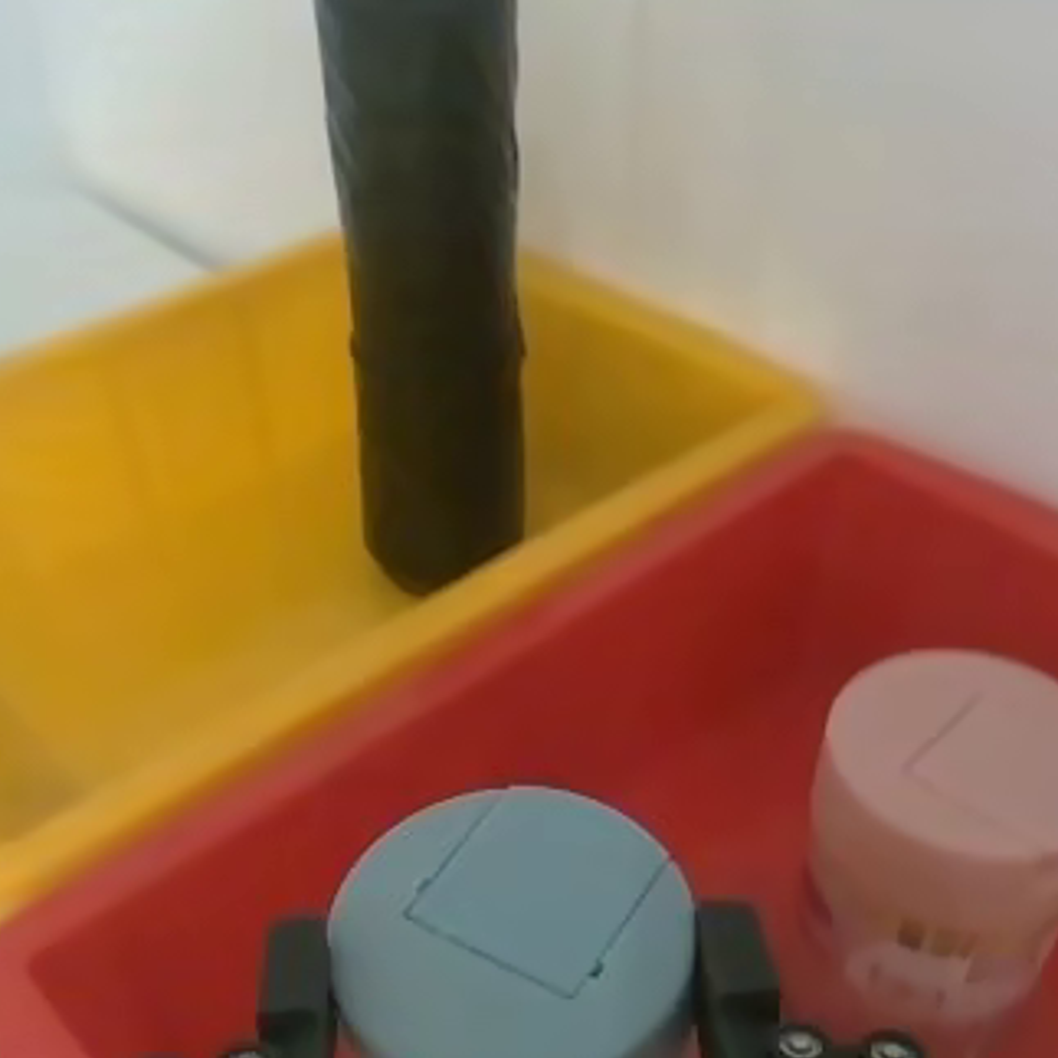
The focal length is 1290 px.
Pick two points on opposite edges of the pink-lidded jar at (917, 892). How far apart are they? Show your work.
Physical size ≈ 7.4 cm
Edges: (860, 1025), (1017, 662)
Apparent size = √((1017 − 860)² + (1025 − 662)²) = 395 px
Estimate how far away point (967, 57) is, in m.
0.27
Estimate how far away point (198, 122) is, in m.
0.52
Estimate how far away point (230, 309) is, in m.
0.39
